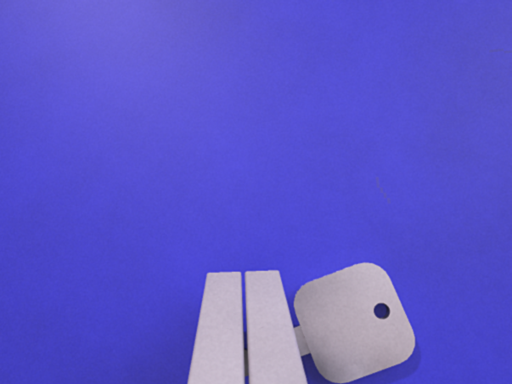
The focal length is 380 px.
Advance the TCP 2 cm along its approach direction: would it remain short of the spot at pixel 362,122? Yes
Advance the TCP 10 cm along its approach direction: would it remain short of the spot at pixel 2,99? No
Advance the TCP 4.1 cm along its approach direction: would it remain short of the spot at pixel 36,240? No
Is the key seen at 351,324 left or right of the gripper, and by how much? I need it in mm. Right: 27 mm
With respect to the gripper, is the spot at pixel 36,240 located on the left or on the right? Left
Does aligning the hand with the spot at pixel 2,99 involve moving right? No
